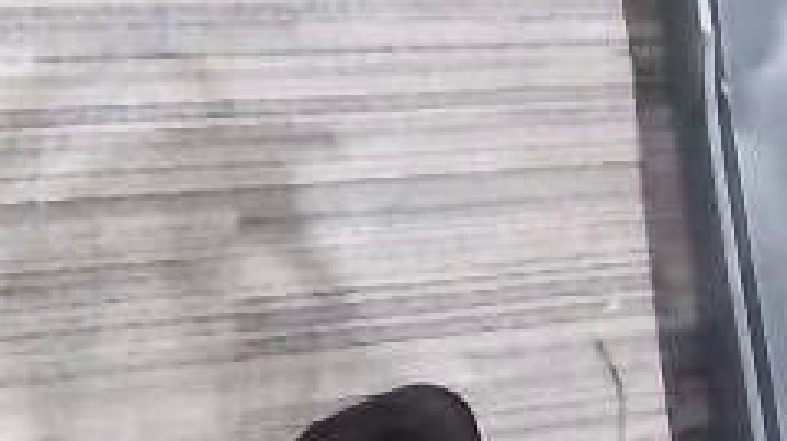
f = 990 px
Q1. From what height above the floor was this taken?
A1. approx. 58.4 centimeters

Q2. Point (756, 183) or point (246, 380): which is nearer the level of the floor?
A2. point (246, 380)

